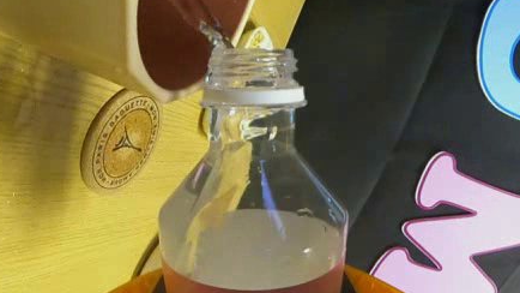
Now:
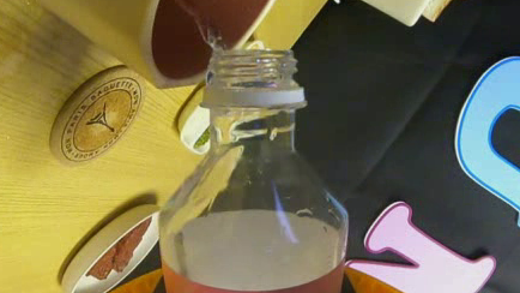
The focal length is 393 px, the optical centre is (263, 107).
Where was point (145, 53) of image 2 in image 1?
[139, 72]
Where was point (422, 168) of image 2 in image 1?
[454, 114]
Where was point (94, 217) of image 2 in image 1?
[146, 237]
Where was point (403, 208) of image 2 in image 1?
[446, 157]
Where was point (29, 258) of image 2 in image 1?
[98, 289]
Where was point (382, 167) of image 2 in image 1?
[414, 121]
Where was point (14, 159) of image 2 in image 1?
[53, 201]
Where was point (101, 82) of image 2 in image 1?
[115, 107]
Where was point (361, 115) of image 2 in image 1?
[381, 76]
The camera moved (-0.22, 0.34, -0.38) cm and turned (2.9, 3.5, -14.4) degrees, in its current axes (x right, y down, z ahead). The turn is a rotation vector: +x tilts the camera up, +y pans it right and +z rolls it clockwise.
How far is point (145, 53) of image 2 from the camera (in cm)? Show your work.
In image 1: (139, 72)
Lens distortion: too large to triangulate
Depth by eye: about 9.2 cm
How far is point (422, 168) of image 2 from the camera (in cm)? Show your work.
In image 1: (454, 114)
Lens distortion: too large to triangulate
Depth by eye: about 65.2 cm
